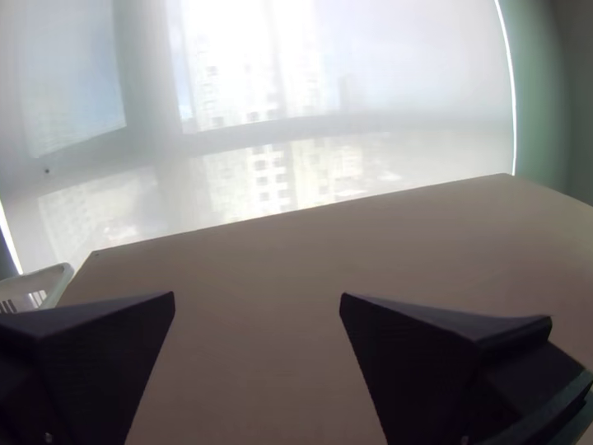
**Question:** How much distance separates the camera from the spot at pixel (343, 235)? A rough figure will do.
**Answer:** 43 centimetres.

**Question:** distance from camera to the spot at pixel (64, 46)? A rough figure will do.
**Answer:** 41 centimetres.

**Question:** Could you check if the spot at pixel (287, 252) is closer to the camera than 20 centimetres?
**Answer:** No.

